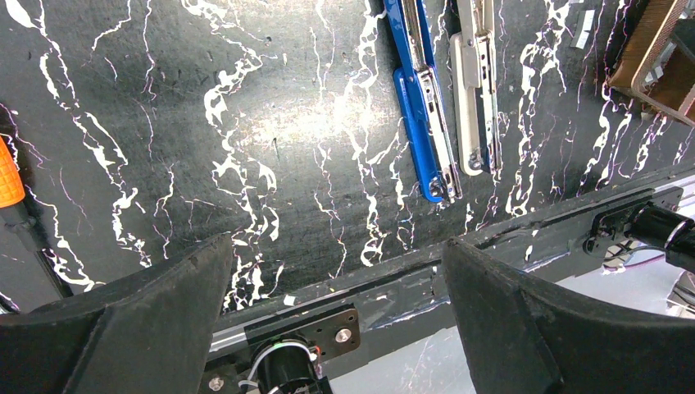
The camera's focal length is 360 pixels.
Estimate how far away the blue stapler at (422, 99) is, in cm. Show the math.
True size ≈ 3.7 cm
Edges: (400, 105), (440, 96)
Apparent size = sqrt((440 - 400)^2 + (105 - 96)^2) = 41 px
Depth = focal length * true size / apparent size = 360 * 3.7 / 41 = 32.5 cm
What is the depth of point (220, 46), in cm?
26.3
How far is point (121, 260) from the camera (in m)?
0.300
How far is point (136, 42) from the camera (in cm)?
24.3
